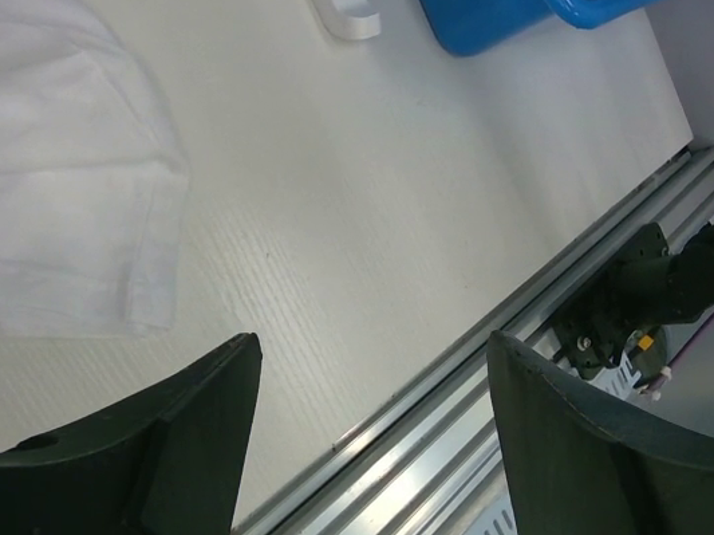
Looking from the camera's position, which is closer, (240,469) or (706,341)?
(240,469)

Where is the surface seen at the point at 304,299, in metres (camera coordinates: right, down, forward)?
(-0.033, 0.021, 0.338)

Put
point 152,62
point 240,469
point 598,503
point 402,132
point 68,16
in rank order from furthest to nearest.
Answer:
point 402,132 → point 152,62 → point 68,16 → point 240,469 → point 598,503

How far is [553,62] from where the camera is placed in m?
0.502

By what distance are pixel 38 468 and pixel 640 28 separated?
2.348 feet

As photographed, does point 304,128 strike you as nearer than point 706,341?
Yes

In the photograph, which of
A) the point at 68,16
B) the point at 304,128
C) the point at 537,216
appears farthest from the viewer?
the point at 537,216

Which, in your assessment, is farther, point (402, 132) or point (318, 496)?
point (402, 132)

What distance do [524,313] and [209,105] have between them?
0.295 metres

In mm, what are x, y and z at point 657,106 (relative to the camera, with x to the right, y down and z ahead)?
(346, -185, 594)

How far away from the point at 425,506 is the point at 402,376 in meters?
0.093

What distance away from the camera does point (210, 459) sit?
0.351 ft

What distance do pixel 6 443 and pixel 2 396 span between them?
0.022 meters

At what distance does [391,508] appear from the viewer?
1.149 ft

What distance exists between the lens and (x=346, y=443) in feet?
1.116

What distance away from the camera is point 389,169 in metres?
0.385

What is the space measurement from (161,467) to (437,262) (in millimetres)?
329

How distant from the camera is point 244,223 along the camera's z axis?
0.323 meters

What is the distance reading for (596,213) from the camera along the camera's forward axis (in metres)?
0.509

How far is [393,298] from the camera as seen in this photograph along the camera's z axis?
37.3 centimetres

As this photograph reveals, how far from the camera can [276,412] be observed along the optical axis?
0.319 meters

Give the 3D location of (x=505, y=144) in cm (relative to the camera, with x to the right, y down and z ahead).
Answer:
(12.9, -10.7, 45.2)

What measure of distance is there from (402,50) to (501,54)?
11.3 cm
